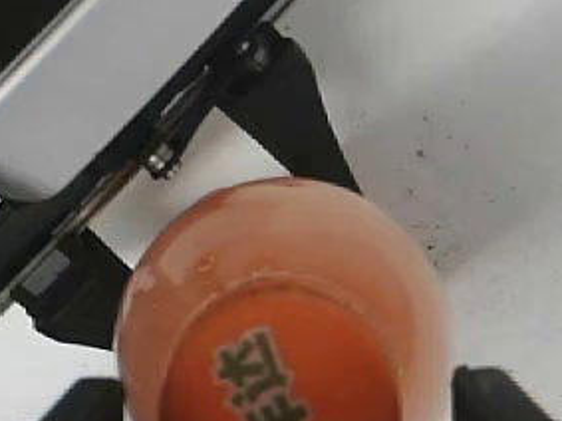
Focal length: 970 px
What's the camera depth reading for point 104,338, in centimetres? Just the number.
Answer:
26.6
Answer this for the image: the cap at pixel 281,420 closer to the camera than point 408,46?
Answer:
Yes.
How long would a straight line from point 384,346 to the cap at pixel 281,420 be, in centimetres? Just the number.
Answer:
1.6
